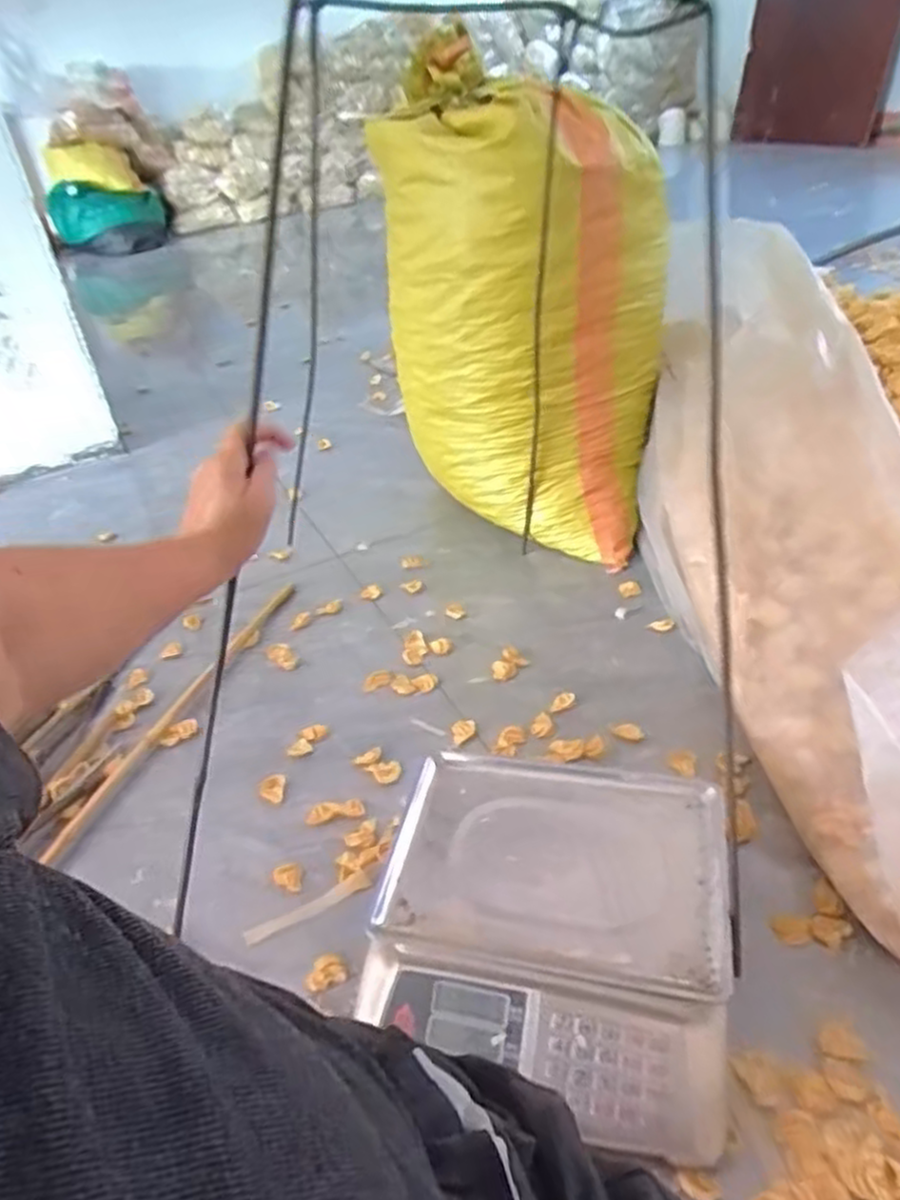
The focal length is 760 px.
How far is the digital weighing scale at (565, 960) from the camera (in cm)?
78.1
